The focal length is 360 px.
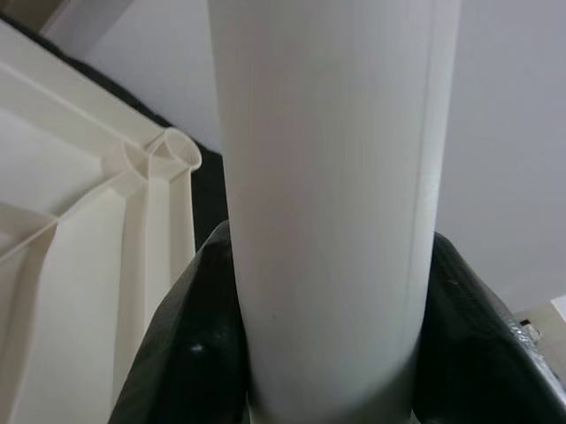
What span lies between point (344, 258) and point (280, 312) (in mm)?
13

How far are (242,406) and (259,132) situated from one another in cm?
4.6

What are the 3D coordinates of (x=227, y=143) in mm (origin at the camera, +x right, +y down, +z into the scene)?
(-10, -11, 59)

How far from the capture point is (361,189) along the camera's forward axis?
5.2cm

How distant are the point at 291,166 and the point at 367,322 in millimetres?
26

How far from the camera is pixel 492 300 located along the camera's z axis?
6.1 centimetres

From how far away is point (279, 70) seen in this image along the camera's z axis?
5.3 centimetres

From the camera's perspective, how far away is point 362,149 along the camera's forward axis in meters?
0.052

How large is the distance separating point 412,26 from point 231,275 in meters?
0.049

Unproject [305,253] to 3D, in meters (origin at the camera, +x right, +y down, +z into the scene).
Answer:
(0.003, 0.006, 0.054)

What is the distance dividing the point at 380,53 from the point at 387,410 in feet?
0.188

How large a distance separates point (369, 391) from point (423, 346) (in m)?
0.012

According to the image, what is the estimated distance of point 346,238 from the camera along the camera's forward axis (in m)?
0.053

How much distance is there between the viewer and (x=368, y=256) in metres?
0.054

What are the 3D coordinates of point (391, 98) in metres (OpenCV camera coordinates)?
(0.015, -0.016, 0.051)

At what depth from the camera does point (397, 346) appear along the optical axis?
0.057 metres

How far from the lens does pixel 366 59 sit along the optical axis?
0.164 feet

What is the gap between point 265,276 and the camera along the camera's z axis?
5.6 centimetres
